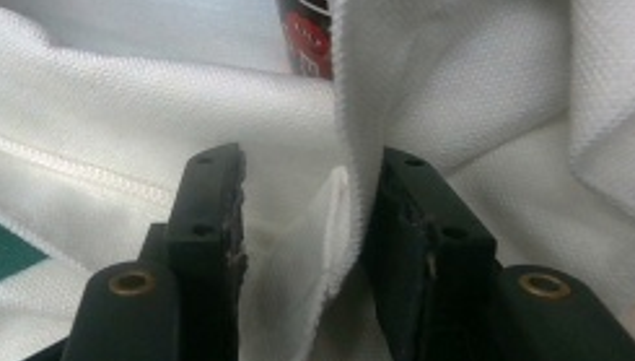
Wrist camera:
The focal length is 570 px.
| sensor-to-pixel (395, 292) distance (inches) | 3 |
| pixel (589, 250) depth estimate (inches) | 4 |
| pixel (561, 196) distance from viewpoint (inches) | 4 |
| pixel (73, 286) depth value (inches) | 4 |
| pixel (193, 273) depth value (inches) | 3 |
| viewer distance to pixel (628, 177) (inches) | 4 |
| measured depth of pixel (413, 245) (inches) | 3 |
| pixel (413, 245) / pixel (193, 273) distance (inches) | 1 |
